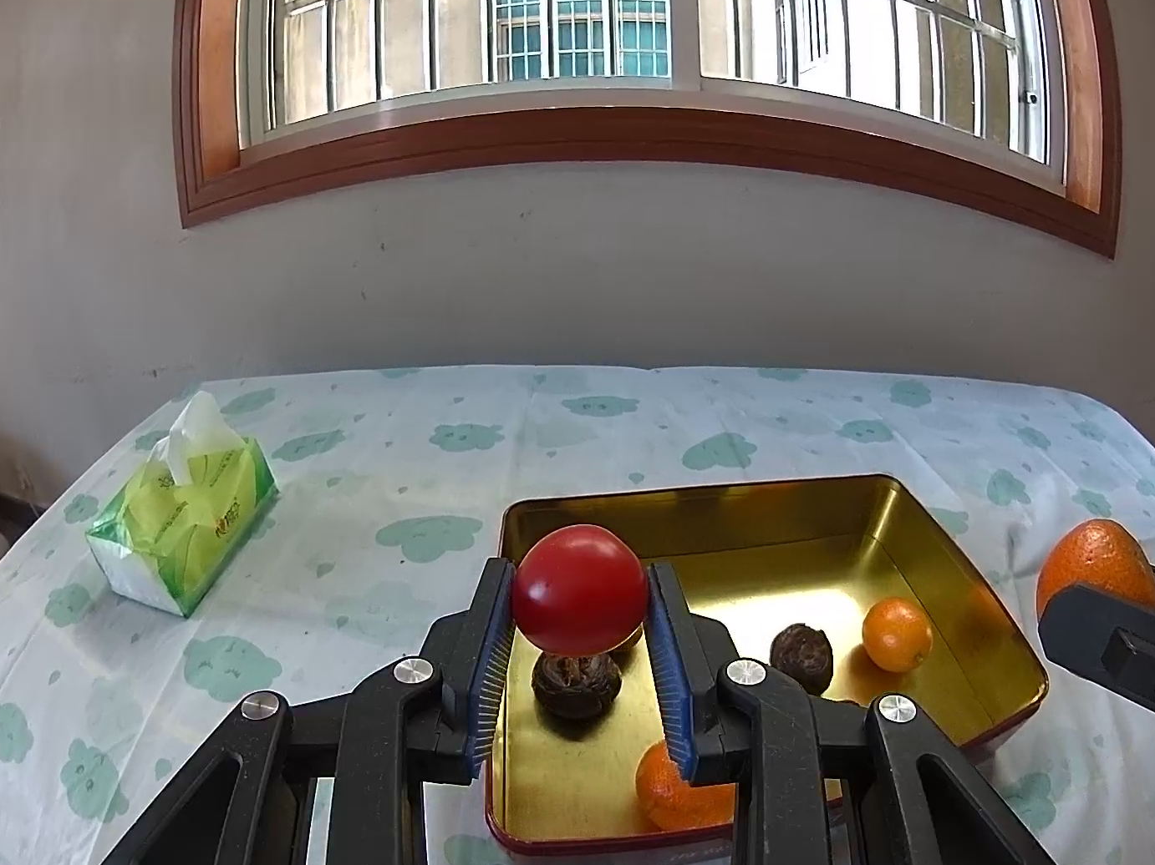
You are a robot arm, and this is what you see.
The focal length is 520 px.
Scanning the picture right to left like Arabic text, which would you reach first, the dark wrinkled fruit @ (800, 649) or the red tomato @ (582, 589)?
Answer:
the dark wrinkled fruit
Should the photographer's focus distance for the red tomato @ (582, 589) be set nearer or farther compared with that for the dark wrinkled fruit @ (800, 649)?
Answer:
nearer
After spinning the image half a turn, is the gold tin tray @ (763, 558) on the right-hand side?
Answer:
no
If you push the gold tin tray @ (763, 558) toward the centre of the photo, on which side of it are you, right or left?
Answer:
right
